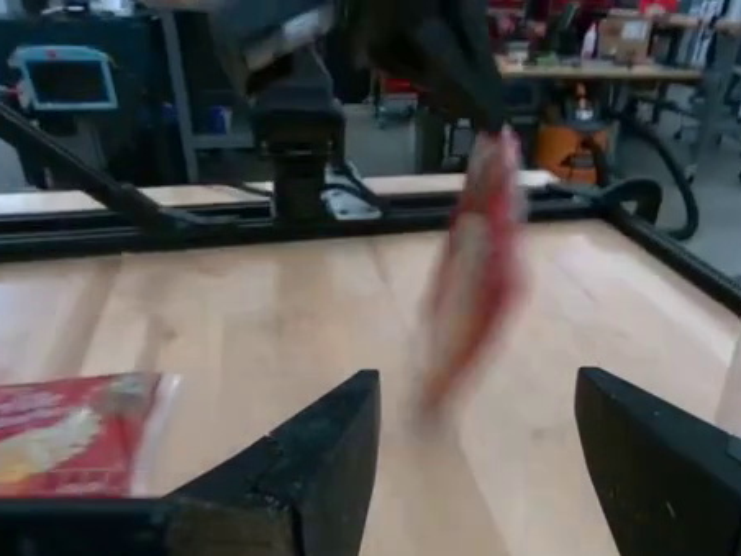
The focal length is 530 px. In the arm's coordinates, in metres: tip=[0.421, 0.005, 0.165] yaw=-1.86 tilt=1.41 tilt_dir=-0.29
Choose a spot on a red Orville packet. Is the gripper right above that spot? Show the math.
Red Orville packet: pixel (27, 440)
Where the gripper would land: below the picture
Offset right in the picture: about -0.229 m
Offset up in the picture: about 0.126 m
Picture right, in the arm's axes = (cos(yaw), sin(yaw)) = (cos(-1.86), sin(-1.86)) = (-0.285, -0.958)
Picture up, in the arm's axes = (-sin(yaw), cos(yaw)) = (0.958, -0.285)
Move = offset right * picture right + offset up * picture up = -0.229 * (-0.285, -0.958) + 0.126 * (0.958, -0.285) = (0.186, 0.183) m
Target = tip + move = (0.421, 0.005) + (0.186, 0.183) = (0.607, 0.188) m
Distance to move = sqrt(0.186^2 + 0.183^2) = 0.261 m
Lined up (within 0.02 m)? 0.261 >= 0.02, so no
